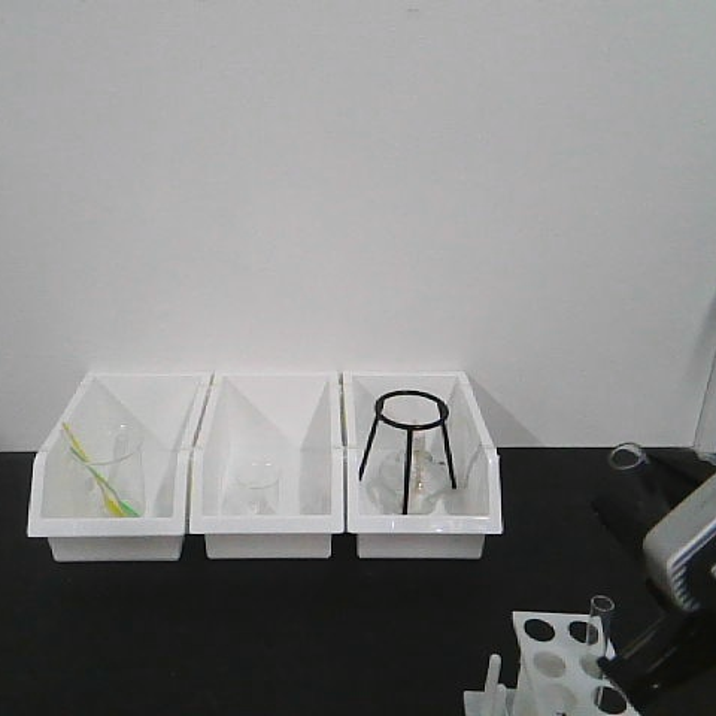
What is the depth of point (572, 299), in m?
0.88
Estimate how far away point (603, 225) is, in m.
0.85
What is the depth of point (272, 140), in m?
0.80
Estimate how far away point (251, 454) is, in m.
0.94
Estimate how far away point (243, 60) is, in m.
0.77
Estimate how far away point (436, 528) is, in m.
0.73
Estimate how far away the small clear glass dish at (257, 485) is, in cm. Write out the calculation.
Real span ≈ 5.0 cm
Edge pixels: (236, 485), (278, 485)
Span in pixels = 278 − 236 = 42 px
Focal length ≈ 730 px
Depth = focal length × real span / span in pixels = 730 × 5.0 / 42 = 86.9 cm
